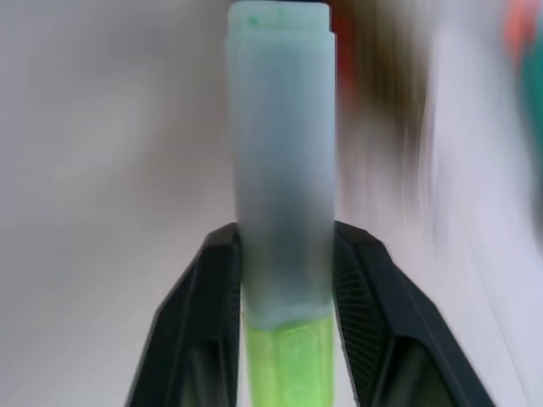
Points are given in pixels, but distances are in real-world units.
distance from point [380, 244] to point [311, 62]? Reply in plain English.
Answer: Somewhere around 0.045 m.
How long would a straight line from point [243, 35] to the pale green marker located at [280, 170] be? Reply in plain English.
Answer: They're about 0.031 m apart.
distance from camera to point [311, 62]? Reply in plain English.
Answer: Somewhere near 0.077 m.
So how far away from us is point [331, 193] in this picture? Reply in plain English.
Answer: Approximately 0.087 m.
